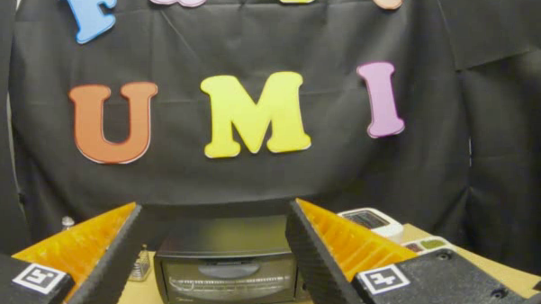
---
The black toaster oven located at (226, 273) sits 500 mm from the camera.
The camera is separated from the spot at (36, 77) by 708 mm.
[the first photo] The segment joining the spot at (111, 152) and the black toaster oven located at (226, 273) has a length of 570 mm.
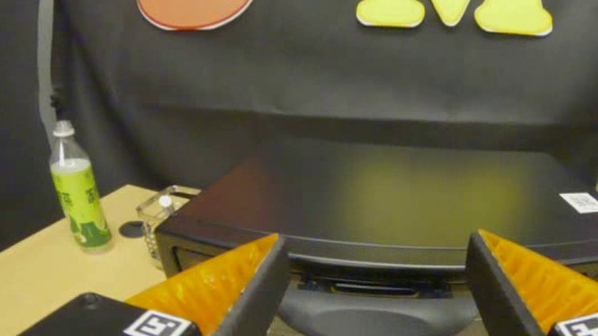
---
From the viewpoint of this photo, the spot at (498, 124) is 507 mm away.
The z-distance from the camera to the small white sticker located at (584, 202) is 206 mm.
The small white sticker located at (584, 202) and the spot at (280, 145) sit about 287 mm from each other.
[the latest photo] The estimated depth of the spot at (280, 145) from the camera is 372 mm.
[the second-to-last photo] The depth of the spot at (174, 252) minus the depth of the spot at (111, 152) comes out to -295 mm.
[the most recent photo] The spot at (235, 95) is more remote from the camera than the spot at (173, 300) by 475 mm.
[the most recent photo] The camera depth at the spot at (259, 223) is 221 mm.
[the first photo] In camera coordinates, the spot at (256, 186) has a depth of 903 mm.
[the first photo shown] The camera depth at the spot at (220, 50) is 886 mm.
